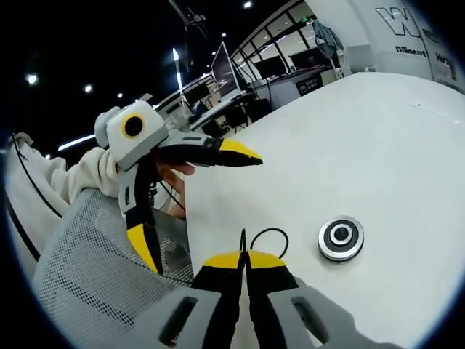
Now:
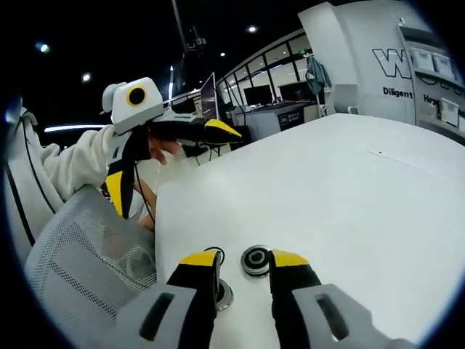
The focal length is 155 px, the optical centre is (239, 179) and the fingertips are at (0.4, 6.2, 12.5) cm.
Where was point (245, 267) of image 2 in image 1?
[324, 250]
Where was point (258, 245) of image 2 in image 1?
[337, 215]
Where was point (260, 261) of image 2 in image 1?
[346, 240]
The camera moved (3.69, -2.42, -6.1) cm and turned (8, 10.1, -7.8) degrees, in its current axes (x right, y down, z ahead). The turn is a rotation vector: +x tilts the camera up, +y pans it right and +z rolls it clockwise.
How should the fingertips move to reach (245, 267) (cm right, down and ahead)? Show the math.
In image 1: (324, 250)
Lens distortion: too large to triangulate
Depth ~ 16.1 cm
Right of the camera ~ 0.8 cm
Down from the camera ~ 10.5 cm
Offset = (right, down, depth) - fingertips = (0.8, 10.5, 16.1) - (0.4, 6.2, 12.5) = (0.4, 4.3, 3.6) cm
Is that point where the fingertips would close? no
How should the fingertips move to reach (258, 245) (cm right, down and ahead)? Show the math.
In image 1: (337, 215)
Lens distortion: too large to triangulate
Depth ~ 18.6 cm
Right of the camera ~ 2.5 cm
Down from the camera ~ 8.6 cm
Offset = (right, down, depth) - fingertips = (2.5, 8.6, 18.6) - (0.4, 6.2, 12.5) = (2.1, 2.4, 6.1) cm
Is that point where the fingertips would close? no
